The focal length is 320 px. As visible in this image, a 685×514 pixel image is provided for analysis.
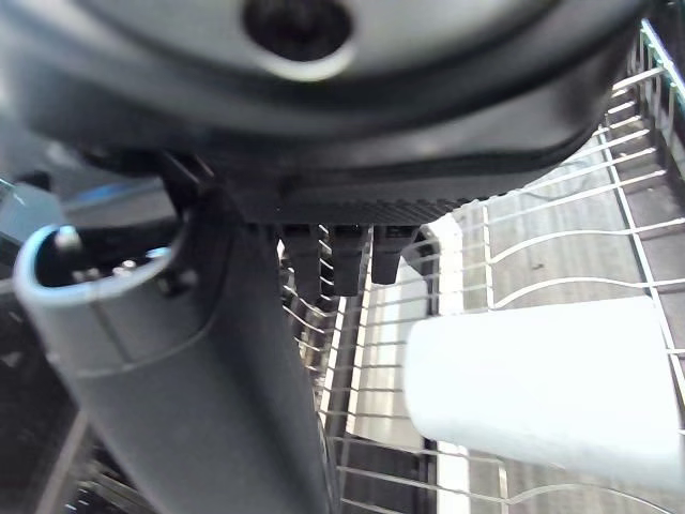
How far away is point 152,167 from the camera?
47 mm

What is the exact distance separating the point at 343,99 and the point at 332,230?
7.8cm

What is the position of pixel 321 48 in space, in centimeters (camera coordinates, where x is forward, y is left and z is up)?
(4.2, 0.3, 2.8)

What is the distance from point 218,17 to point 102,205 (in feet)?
0.099

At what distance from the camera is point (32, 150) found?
4.2cm

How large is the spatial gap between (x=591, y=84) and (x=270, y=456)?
9.1cm

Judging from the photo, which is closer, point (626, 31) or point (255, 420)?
point (626, 31)

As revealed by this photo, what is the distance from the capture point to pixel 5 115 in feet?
0.127

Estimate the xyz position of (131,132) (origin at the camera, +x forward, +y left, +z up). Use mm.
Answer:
(44, 28, 18)

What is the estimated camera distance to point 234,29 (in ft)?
0.125

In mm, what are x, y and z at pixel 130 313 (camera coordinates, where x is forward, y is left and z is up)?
(46, 30, -6)

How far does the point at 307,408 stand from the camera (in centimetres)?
8.6

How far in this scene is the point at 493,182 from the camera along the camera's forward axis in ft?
0.218

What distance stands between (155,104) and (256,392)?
0.052 meters

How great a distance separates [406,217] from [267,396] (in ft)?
0.172

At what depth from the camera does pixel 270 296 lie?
0.224ft

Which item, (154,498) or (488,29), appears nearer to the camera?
(488,29)

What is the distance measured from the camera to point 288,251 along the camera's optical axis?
130mm

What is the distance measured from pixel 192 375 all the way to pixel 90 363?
1.4cm

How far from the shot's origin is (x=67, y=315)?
0.044m
